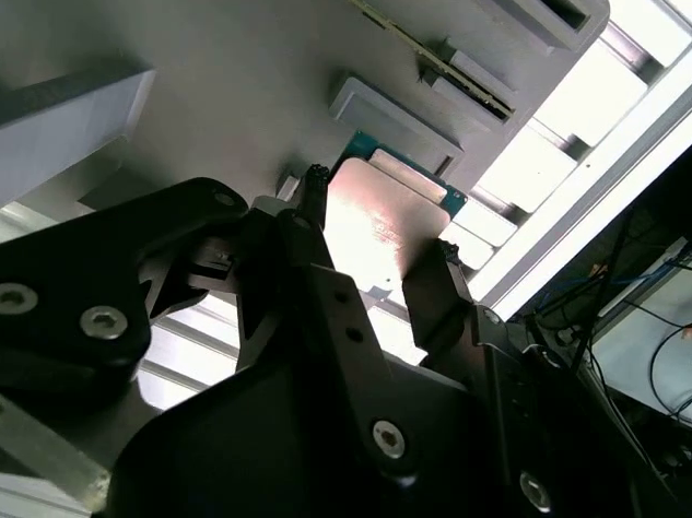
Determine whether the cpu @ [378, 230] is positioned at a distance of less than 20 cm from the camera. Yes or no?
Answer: yes
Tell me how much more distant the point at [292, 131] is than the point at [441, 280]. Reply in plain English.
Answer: By about 4.9 cm.
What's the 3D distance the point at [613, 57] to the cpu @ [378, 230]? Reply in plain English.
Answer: Straight line: 12.6 cm.
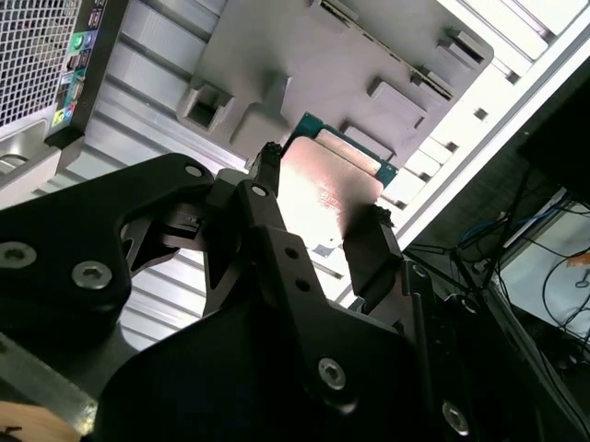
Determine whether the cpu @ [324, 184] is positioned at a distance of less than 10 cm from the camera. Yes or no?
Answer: no
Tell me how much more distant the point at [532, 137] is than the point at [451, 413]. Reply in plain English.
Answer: By about 111.6 cm.
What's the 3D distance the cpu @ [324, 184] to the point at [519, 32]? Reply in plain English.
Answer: Straight line: 28.6 cm.
